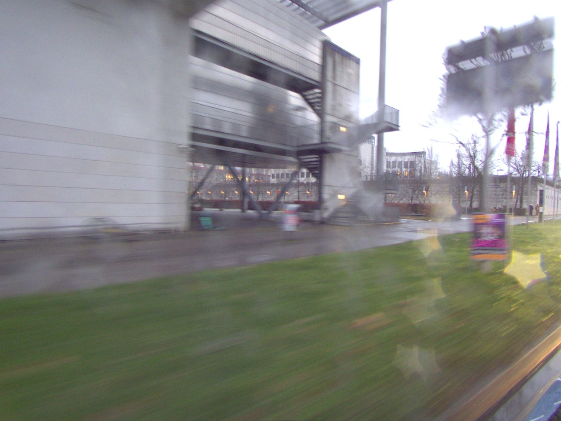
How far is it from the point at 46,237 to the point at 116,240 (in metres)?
2.22

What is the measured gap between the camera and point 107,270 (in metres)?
6.85

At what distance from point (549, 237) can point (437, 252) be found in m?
8.14

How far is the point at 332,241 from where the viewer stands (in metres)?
12.0

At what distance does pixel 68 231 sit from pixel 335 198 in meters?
14.3

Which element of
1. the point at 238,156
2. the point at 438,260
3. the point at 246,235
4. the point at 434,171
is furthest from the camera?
the point at 434,171

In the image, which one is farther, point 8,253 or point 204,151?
point 204,151

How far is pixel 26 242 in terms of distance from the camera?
33.2 feet

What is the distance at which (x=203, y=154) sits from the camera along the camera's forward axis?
2224cm

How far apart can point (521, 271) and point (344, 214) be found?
15.7 meters

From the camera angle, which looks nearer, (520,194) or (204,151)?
(204,151)

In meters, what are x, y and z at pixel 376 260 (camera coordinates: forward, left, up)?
(7.19, -2.00, -0.99)

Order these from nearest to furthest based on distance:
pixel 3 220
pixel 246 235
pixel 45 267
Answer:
pixel 45 267 → pixel 3 220 → pixel 246 235

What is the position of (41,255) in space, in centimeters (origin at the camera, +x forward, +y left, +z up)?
(822, 553, -100)

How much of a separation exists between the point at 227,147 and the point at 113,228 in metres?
9.89

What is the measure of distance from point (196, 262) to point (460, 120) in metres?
13.0

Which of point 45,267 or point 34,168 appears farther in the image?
point 34,168

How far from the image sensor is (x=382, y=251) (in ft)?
28.7

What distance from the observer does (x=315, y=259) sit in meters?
7.51

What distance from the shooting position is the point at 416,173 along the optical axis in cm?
5812

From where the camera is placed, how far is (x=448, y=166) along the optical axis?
172 ft

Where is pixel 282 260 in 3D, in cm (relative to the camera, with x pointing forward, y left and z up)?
(782, -5, -107)

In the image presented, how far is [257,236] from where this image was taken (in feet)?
42.0
